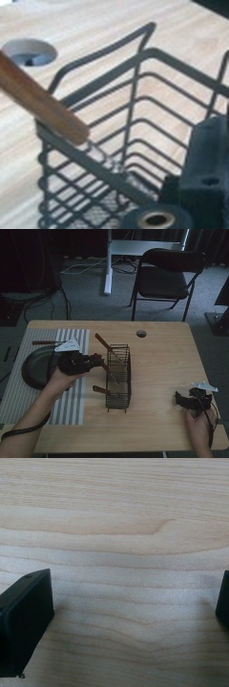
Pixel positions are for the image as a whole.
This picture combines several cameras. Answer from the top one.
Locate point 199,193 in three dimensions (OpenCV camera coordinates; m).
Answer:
(0.015, 0.014, 0.075)

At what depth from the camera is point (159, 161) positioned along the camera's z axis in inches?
13.82

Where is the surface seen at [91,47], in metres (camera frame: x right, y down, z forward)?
(-0.021, -0.069, 0.475)

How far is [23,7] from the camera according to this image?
1.711 ft

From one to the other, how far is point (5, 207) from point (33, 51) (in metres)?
0.192

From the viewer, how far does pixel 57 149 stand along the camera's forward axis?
0.188 m

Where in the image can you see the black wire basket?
(103,169)

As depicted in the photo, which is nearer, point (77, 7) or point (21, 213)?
point (21, 213)

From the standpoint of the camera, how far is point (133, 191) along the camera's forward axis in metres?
0.166

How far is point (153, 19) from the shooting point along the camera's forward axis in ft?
1.777

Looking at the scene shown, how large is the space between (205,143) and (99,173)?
0.285 feet

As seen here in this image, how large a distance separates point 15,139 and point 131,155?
9.6 cm

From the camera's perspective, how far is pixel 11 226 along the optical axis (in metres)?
0.298

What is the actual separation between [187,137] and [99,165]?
21.5cm

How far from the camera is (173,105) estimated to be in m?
0.413

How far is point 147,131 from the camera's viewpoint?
38.0 centimetres
